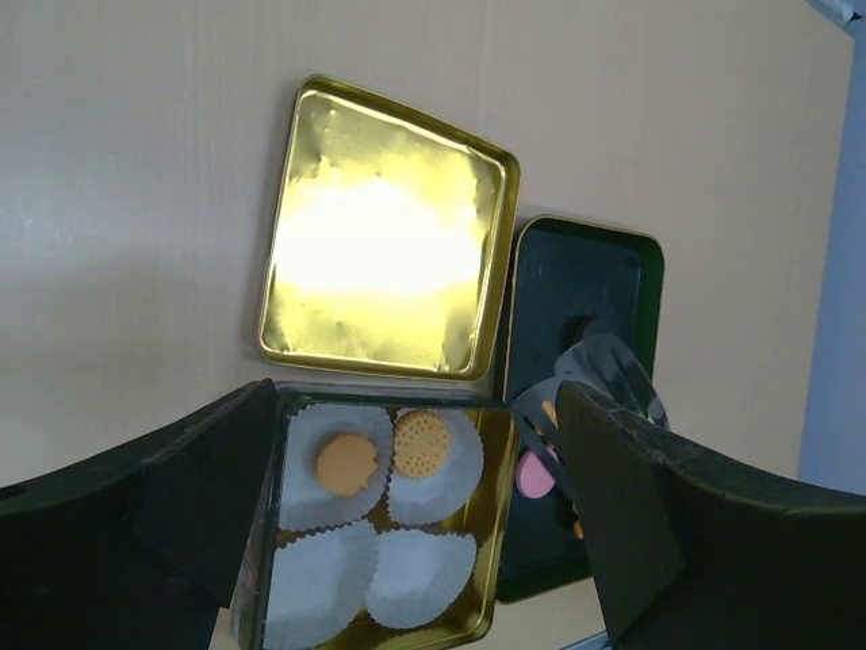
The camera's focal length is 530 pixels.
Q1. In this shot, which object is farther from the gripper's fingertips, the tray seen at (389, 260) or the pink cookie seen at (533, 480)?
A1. the pink cookie

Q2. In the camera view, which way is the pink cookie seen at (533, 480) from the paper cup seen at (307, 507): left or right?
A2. right

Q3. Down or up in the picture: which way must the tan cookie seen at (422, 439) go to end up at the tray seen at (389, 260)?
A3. up

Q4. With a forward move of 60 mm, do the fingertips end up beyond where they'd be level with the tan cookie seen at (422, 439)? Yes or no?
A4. no

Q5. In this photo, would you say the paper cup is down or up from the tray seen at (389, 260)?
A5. down

